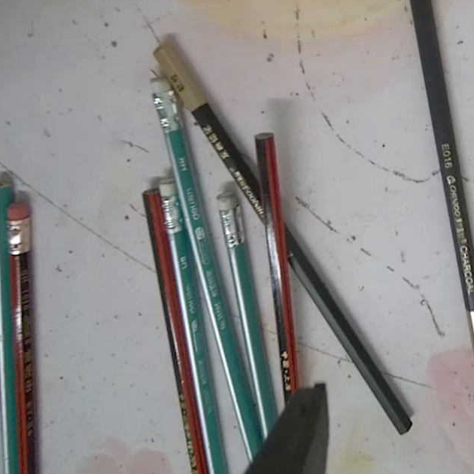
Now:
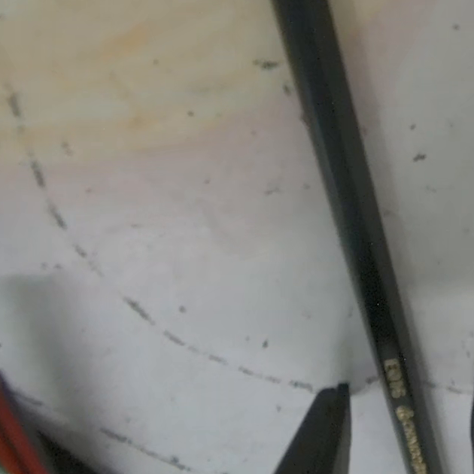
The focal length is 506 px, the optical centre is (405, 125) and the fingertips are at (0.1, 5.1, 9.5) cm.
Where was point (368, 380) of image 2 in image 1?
[432, 172]
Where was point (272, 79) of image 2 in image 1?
[400, 4]
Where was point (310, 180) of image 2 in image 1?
[412, 51]
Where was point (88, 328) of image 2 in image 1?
[303, 130]
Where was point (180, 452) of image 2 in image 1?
[332, 217]
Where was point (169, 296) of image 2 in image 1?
[343, 114]
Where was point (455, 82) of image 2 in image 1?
out of view
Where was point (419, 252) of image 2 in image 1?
[459, 92]
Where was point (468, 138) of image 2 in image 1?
out of view
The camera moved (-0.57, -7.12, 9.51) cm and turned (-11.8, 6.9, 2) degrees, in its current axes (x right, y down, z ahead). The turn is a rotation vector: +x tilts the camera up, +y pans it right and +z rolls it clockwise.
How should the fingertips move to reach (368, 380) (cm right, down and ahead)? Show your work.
Match in image 1: (432, 172)
Lens distortion: small
With the camera's turn undone = (432, 172) rotated by (11.8, -6.9, -2) degrees = (371, 67)
Parallax in y = 67 - 380 = -313 px
Pixels from centre = 67 - 125 = -58 px
Depth = (focal length × move down - pixels from centre × move ahead) / parallax = (506 × (-7.12) - (-58) × 9.51) / (-313) = (-3602.72 - (-551.58)) / (-313) = -3051.14 / (-313) = 9.7 cm
Right of the camera ≈ -0.7 cm
Down from the camera ≈ 4.6 cm
Offset = (right, down, depth) - fingertips = (-0.7, 4.6, 9.7) - (0.1, 5.1, 9.5) = (-0.8, -0.5, 0.2) cm
Between the fingers? yes
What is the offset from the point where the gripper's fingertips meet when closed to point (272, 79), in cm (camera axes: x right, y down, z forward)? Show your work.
Match in image 1: (400, 4)
Lens distortion: small, but non-square pixels can throw off triangulation
Depth ≈ 7.6 cm
Right of the camera = (x - centre x) × depth / focal length = (272 - 405) × 7.6 / 506 = -2.0 cm
Down from the camera = (y - centre y) × depth / focal length = (79 - 125) × 7.6 / 506 = -0.7 cm
Offset = (right, down, depth) - fingertips = (-2.0, -0.7, 7.6) - (0.1, 5.1, 9.5) = (-2.1, -5.8, -1.9) cm
Between the fingers? no
